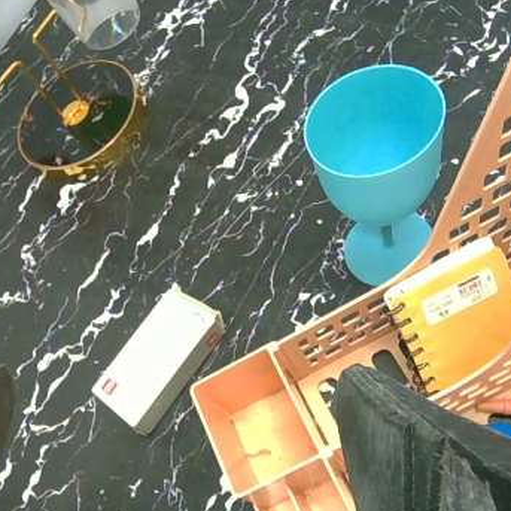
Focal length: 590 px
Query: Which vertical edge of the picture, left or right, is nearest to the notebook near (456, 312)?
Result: right
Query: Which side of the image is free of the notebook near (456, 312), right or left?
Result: left
